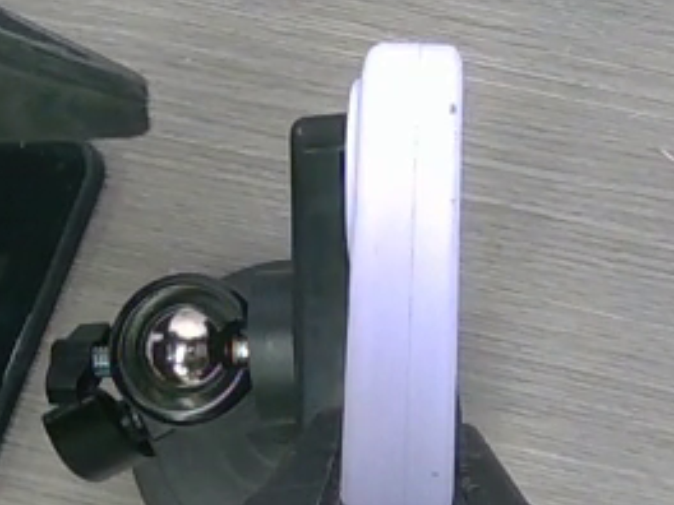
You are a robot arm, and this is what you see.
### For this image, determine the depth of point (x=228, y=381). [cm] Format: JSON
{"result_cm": 17.1}

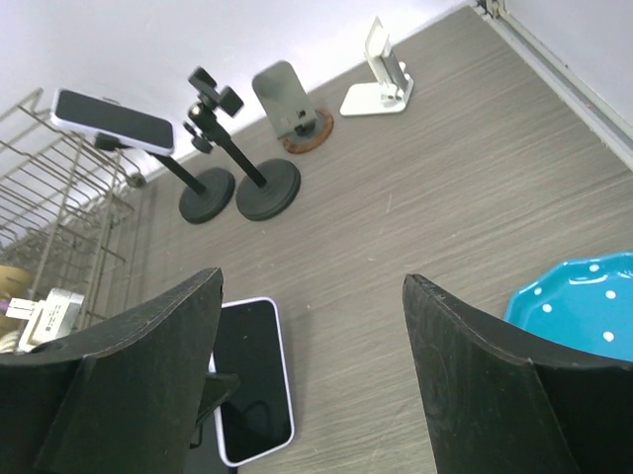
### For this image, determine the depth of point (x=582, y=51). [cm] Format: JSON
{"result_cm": 48.2}

